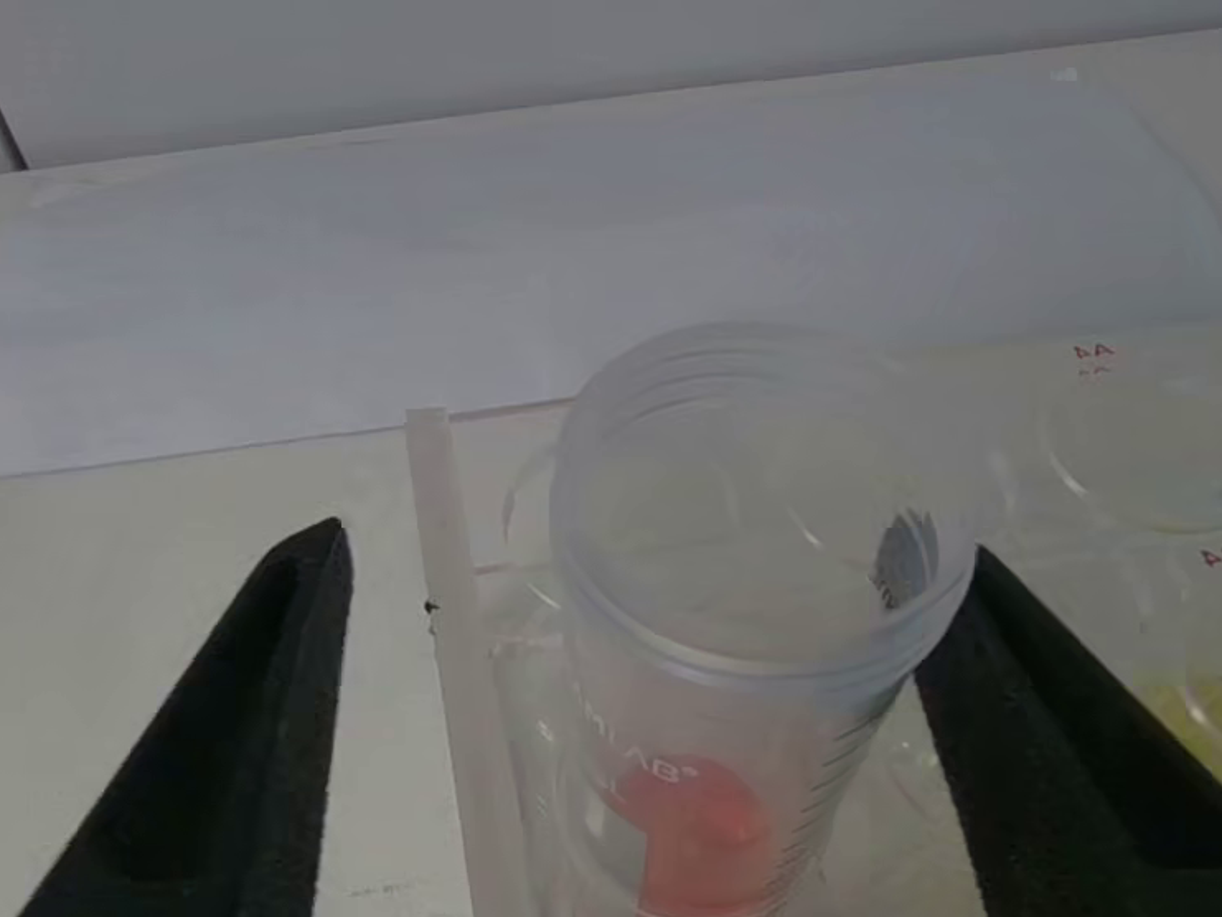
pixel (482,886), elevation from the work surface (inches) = 0
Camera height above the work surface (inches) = 7
